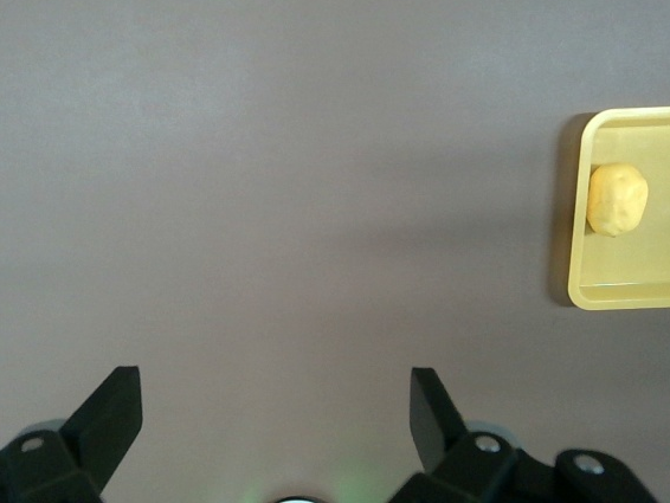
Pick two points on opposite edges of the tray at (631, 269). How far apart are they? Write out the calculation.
True size ≈ 26.3 cm
Edges: (624, 109), (624, 308)
Apparent size = 308 − 109 = 199 px
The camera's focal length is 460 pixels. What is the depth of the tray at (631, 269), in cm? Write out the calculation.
Depth = focal length × true size / apparent size = 460 × 26.3 / 199 = 60.8 cm
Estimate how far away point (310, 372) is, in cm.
65.0
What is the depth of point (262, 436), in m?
0.67
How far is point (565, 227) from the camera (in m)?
0.61
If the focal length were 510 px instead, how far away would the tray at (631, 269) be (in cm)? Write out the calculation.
Depth = focal length × true size / apparent size = 510 × 26.3 / 199 = 67.4 cm
